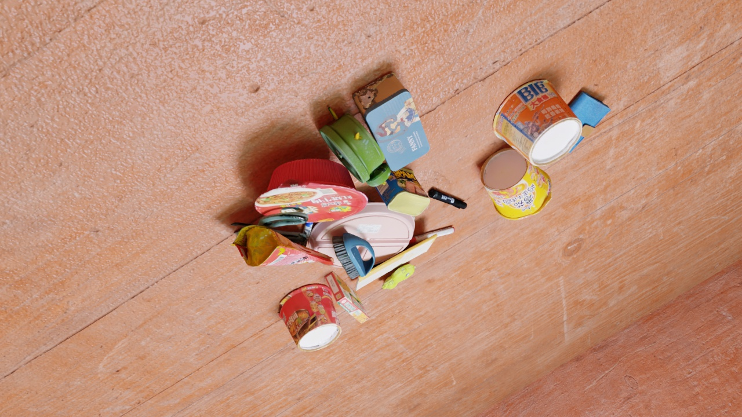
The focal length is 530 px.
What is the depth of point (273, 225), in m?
0.984
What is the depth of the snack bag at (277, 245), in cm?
101.2
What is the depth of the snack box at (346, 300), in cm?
127.8
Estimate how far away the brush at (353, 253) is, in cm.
109.1
